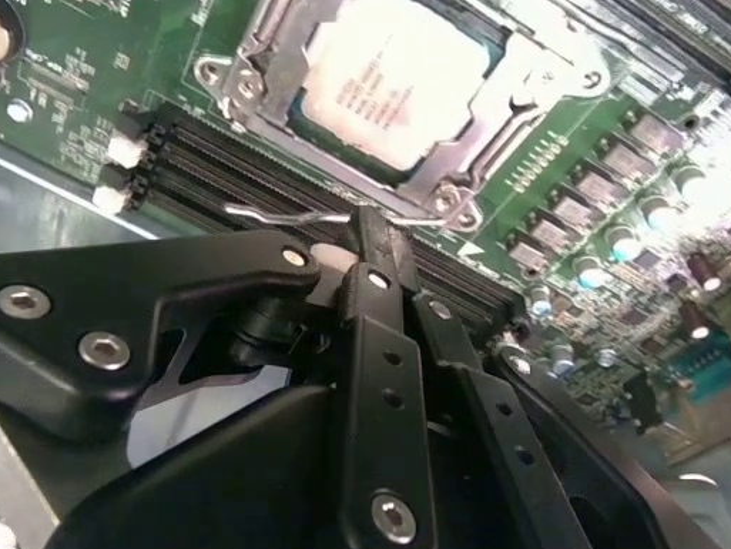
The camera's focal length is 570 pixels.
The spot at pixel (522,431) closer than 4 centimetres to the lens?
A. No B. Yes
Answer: A
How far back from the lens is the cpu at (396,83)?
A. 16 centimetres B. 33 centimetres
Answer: A
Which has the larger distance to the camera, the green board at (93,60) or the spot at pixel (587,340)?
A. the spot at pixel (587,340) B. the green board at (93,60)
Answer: A
